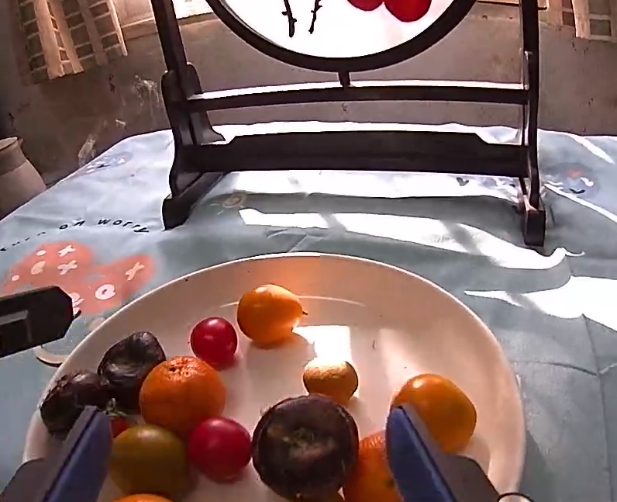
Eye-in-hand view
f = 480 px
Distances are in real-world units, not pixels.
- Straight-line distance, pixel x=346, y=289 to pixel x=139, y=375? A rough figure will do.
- about 14 centimetres
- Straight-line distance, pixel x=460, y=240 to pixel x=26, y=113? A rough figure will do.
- about 148 centimetres
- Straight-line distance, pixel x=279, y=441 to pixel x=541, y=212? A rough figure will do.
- about 30 centimetres
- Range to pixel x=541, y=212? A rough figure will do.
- about 36 centimetres
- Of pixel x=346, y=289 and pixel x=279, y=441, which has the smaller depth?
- pixel x=279, y=441
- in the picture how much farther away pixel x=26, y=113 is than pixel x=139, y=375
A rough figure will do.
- about 108 centimetres
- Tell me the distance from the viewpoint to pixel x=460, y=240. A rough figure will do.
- about 37 centimetres
